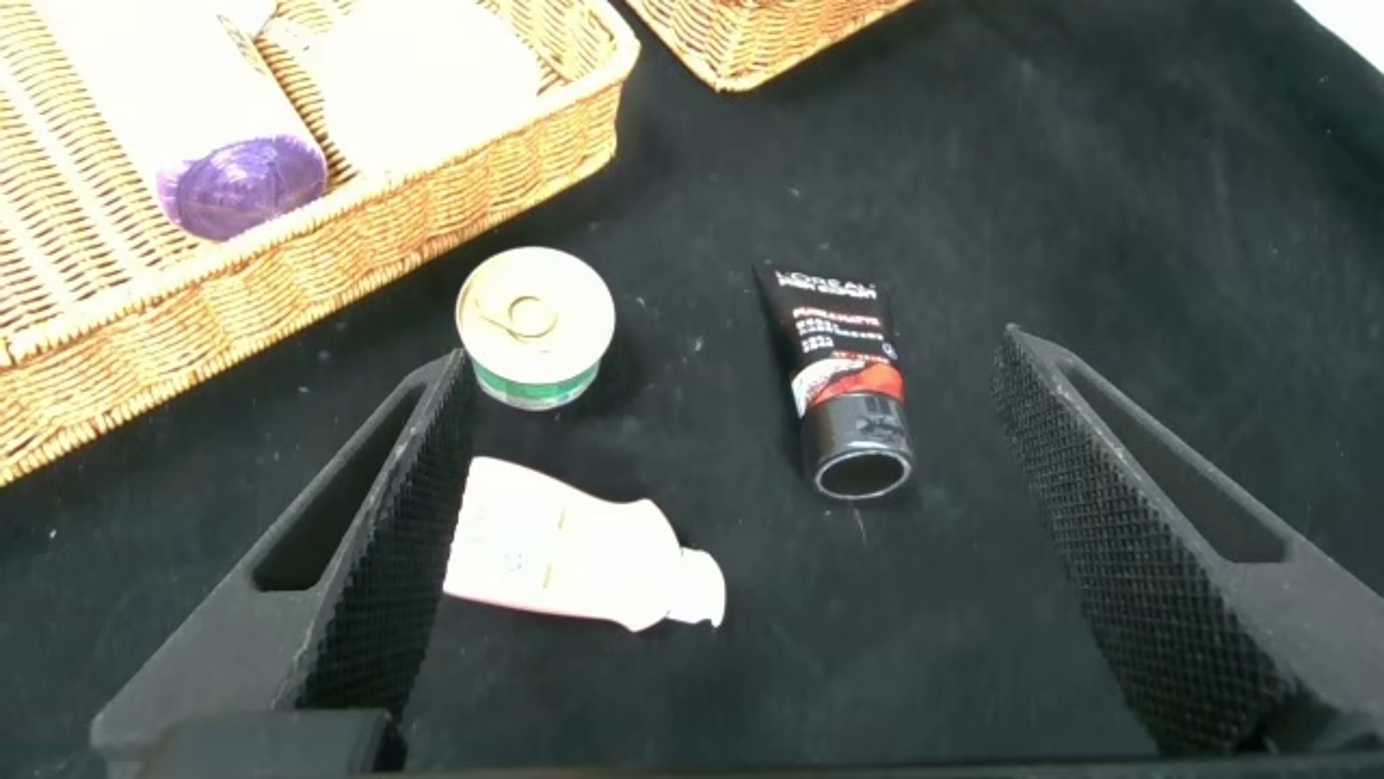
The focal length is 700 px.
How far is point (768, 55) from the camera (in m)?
0.41
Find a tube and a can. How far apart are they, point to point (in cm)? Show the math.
Tube: pixel (829, 312), depth ≈ 34.1 cm
Can: pixel (535, 306), depth ≈ 29.6 cm
Offset in the image plane ≈ 13.4 cm
Depth offset = 34.1 − 29.6 = 4.5 cm
Straight-line distance = √(offset in the image plane² + depth offset²) = √(13.4² + 4.5²) = 14.1 cm
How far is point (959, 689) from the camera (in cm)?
29.8
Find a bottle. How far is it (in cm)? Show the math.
Location: (559, 552)
Opposite edges: (579, 616), (606, 502)
Size in the image = √((606 − 579)² + (616 − 502)²) = 117 px
Physical size ≈ 4.4 cm
Distance = focal length × physical size ÷ size in the image = 700 × 4.4 ÷ 117 = 26.3 cm
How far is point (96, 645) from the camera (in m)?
0.24
